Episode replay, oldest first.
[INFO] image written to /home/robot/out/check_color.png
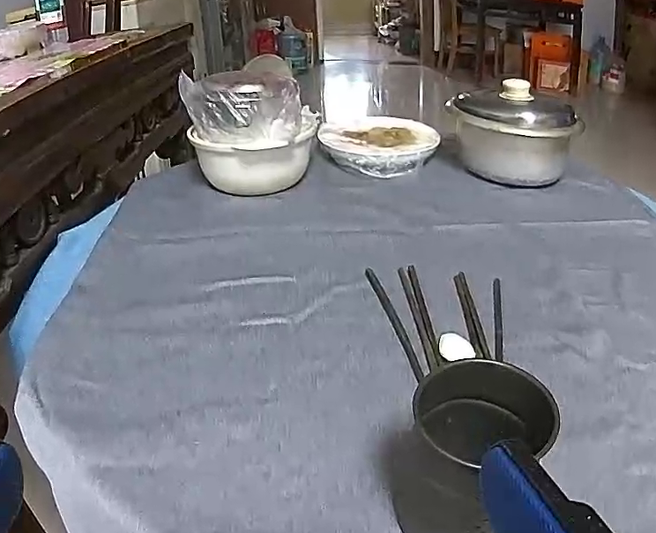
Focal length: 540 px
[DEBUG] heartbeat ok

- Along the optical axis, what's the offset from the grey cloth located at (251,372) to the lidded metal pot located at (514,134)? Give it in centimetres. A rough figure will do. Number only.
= 28
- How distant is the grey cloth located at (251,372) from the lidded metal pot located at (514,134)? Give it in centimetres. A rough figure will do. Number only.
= 51
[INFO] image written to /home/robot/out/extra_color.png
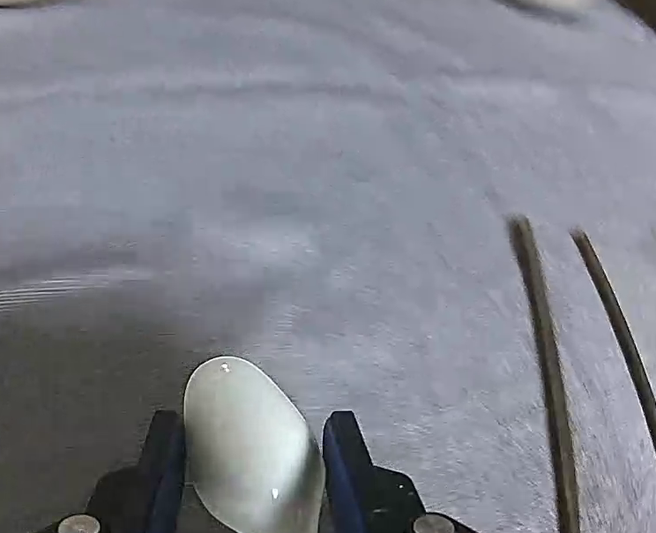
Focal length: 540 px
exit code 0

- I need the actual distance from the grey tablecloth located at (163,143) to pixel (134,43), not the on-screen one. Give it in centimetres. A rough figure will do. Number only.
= 8
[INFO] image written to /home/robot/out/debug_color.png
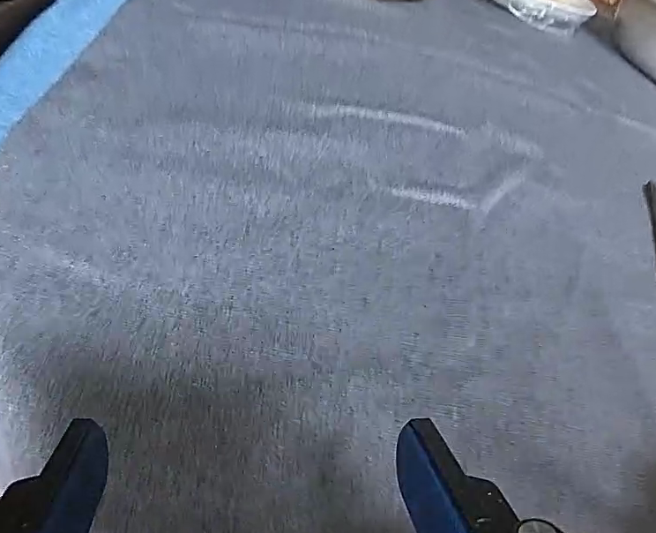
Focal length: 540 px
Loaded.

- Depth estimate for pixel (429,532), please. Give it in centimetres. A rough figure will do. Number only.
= 9
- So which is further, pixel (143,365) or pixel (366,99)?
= pixel (366,99)
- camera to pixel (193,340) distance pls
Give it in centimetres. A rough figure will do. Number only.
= 19
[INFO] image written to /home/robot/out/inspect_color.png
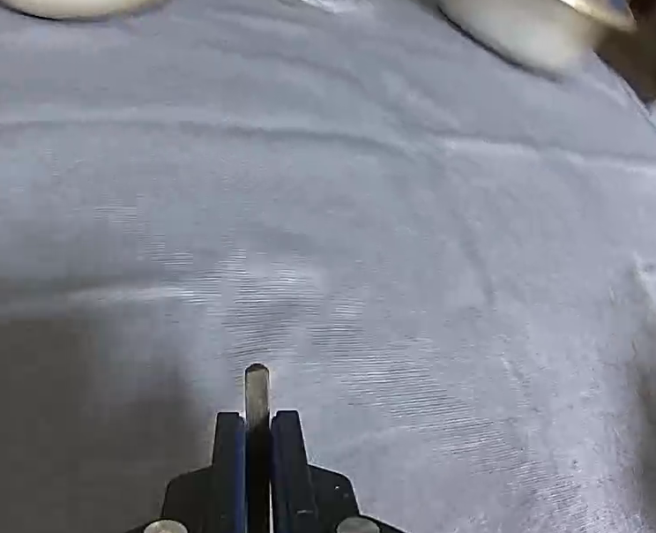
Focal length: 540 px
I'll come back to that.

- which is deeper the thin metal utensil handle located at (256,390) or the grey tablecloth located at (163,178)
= grey tablecloth
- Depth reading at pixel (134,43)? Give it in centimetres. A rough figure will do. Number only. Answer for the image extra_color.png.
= 25
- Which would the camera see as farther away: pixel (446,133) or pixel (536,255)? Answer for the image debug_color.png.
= pixel (446,133)
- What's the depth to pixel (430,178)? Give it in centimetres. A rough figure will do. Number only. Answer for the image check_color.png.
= 80
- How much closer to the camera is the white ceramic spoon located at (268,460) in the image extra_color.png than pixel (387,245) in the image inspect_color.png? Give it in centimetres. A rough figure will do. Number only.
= 16
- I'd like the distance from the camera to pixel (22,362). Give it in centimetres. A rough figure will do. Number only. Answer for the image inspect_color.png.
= 18
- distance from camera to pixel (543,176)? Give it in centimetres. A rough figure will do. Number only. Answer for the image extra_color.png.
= 26
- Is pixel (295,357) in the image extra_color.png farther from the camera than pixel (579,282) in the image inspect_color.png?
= No.
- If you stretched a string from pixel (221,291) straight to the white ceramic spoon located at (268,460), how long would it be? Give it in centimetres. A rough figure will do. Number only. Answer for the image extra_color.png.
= 7
